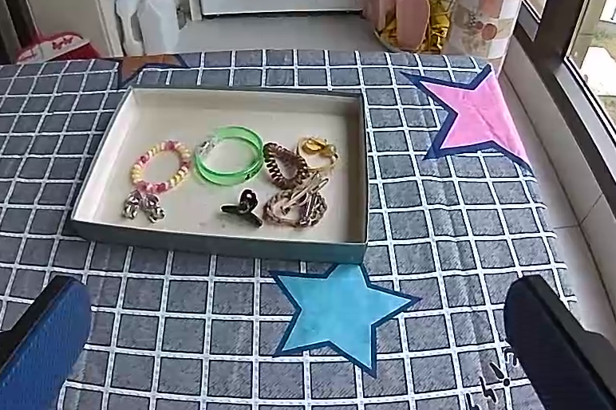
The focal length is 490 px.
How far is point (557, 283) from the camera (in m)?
0.429
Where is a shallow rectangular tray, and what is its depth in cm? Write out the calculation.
Position in the image: (150, 116)
Endpoints: (90, 166), (366, 177)
Span in the image = √((366 − 90)² + (177 − 166)²) = 276 px
Physical span ≈ 30.4 cm
Distance = focal length × physical span ÷ span in the image = 490 × 30.4 ÷ 276 = 54.0 cm
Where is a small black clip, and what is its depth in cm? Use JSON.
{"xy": [243, 210], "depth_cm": 48.3}
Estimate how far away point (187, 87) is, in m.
0.594
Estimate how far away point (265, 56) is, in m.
0.681
